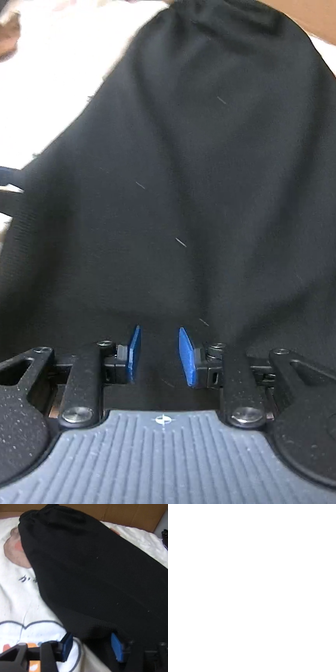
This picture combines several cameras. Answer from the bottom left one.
further back: the spot at (131,643) or the spot at (80,663): The spot at (80,663)
measured distance the spot at (80,663) to the spot at (105,538): 329 mm
the spot at (48,670) camera depth: 66 mm
straight-line distance the spot at (57,581) to the spot at (131,643): 185 mm
d_depth(the spot at (55,546), the spot at (57,581)): 57 mm
closer one (the spot at (134,633), the spot at (105,538)): The spot at (134,633)
